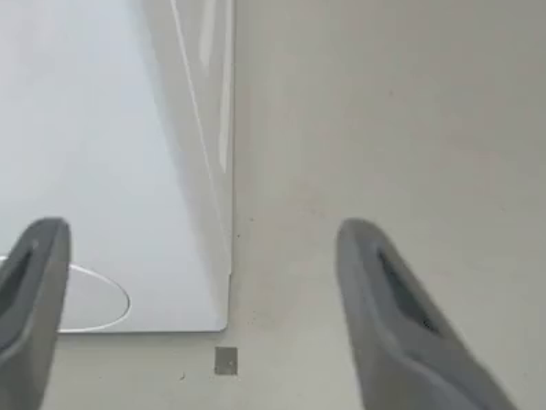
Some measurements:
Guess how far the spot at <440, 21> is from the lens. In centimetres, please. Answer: 65.2 cm
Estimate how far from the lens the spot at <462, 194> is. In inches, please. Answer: 21.6 in
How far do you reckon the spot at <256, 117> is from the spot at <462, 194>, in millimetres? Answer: 187 mm
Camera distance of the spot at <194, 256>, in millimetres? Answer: 371 mm
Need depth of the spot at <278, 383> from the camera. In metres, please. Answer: 0.474 m
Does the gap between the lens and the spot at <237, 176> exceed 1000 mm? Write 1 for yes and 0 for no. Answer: 0
